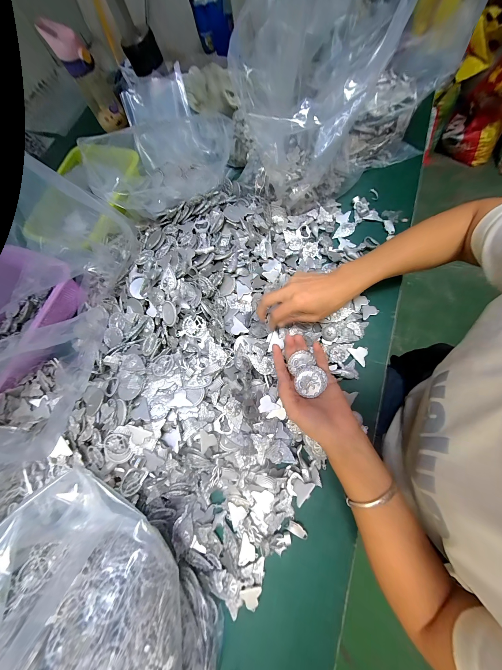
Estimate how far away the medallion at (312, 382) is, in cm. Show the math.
Edges: (293, 381), (328, 381)
True span ≈ 4.5 cm
Apparent span = 328 − 293 = 35 px
Focal length ≈ 230 px
Distance from the camera = focal length × true span / apparent span = 230 × 4.5 / 35 = 29.6 cm
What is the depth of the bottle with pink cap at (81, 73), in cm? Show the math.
Edges: (45, 18), (120, 129)
True span ≈ 33.6 cm
Apparent span = √((120 − 45)² + (129 − 18)²) = 134 px
Distance from the camera = focal length × true span / apparent span = 230 × 33.6 / 134 = 57.7 cm
